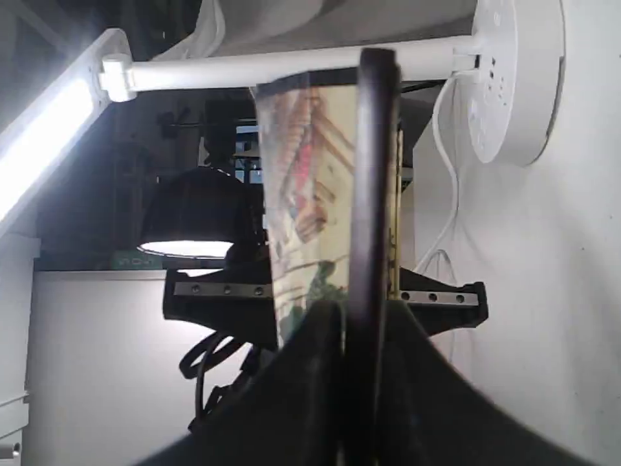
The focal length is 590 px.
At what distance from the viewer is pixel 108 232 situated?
16.360 ft

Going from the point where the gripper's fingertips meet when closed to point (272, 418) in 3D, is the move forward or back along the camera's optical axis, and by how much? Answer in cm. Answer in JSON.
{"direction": "back", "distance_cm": 4.9}

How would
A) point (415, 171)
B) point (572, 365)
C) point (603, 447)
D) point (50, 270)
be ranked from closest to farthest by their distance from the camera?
point (603, 447)
point (572, 365)
point (415, 171)
point (50, 270)

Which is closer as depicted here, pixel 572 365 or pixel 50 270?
pixel 572 365

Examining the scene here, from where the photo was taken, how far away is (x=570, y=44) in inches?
14.31

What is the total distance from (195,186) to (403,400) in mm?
3891

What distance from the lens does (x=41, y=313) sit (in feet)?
14.59

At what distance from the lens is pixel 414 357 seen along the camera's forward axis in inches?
3.53

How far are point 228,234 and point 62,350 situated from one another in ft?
5.30

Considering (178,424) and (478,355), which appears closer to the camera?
(478,355)

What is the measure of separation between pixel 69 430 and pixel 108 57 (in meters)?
4.25

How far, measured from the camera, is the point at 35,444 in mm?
4205

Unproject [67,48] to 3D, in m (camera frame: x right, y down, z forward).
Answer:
(-1.914, -1.466, 4.745)

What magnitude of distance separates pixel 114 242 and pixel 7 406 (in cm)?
145.5

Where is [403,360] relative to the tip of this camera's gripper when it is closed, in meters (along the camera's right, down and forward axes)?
(0.005, -0.004, -0.032)

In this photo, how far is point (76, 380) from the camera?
422.3cm

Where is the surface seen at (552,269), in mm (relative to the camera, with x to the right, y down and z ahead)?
(170, 26, 401)

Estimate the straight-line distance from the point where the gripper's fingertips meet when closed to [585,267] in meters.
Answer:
0.28

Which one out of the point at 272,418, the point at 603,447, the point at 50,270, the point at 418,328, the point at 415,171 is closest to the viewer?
the point at 272,418

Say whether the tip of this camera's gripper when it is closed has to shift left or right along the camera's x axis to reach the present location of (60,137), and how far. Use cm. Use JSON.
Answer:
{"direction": "left", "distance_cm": 16.8}

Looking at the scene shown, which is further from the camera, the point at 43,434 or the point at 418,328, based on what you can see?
the point at 43,434

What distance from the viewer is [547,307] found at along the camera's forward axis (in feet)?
1.36

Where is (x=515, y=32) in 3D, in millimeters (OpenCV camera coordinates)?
(139, -135, 381)

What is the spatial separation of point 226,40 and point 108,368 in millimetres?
2752

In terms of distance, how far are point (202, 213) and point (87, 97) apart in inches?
131.57

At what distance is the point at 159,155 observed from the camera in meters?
5.11

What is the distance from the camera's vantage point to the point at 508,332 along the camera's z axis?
0.51m
